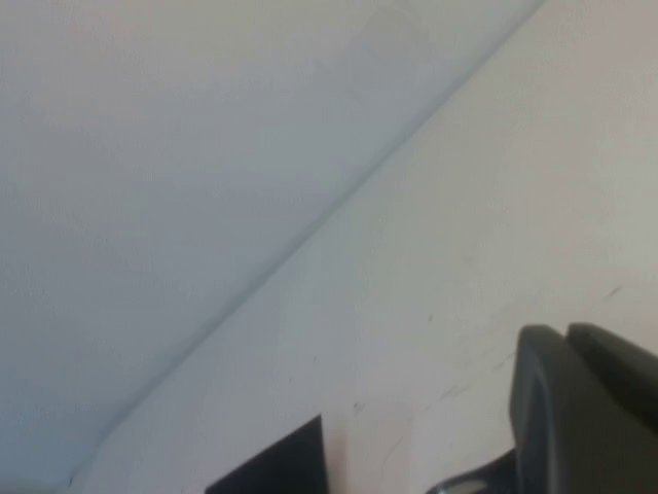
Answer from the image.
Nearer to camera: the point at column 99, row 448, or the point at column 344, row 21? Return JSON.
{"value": "point at column 344, row 21"}
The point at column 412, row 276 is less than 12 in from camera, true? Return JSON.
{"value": false}
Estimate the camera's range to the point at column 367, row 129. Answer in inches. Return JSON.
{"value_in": 31.4}
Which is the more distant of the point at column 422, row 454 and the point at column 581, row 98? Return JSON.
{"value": "point at column 581, row 98"}
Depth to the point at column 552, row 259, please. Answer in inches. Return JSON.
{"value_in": 18.1}
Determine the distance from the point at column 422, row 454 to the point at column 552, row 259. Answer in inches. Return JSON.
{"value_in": 6.7}
